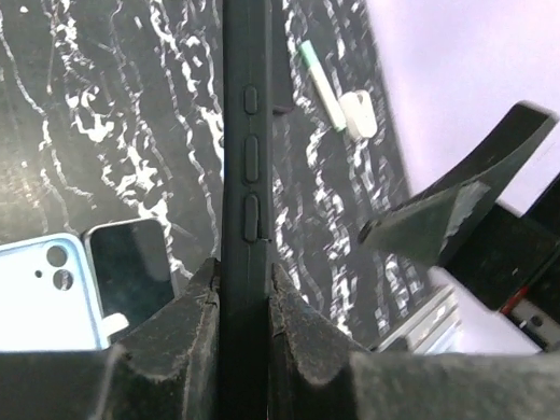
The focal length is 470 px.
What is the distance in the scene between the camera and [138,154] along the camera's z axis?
39.2 cm

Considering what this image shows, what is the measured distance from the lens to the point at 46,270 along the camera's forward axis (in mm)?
317

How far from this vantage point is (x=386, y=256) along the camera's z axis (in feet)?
2.255

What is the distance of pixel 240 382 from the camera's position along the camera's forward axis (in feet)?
0.341

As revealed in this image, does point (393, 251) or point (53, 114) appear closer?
point (393, 251)

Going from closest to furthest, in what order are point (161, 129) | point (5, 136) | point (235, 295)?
point (235, 295), point (5, 136), point (161, 129)

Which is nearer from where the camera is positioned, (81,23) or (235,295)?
(235,295)

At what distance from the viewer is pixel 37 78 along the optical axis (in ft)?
1.098

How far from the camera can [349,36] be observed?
70.1cm

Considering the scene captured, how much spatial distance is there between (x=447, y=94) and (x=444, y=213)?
575 millimetres

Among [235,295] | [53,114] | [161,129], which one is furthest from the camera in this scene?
[161,129]

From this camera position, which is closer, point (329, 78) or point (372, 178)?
point (329, 78)

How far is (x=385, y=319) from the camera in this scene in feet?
2.164

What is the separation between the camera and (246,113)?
11.1cm

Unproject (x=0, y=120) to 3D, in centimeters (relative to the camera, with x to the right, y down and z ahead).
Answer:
(-19.4, -6.3, 31.1)

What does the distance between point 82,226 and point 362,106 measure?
43.3 centimetres

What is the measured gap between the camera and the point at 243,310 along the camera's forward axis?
0.353 ft

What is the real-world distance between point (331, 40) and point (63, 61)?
0.408 metres

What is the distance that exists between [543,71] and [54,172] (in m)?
0.651

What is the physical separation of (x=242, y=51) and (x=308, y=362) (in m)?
0.075

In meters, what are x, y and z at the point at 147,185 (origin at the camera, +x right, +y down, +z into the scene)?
(-0.115, -0.021, 0.395)

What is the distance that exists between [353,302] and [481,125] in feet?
1.154

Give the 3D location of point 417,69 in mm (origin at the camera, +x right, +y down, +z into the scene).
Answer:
(222, -229, 774)
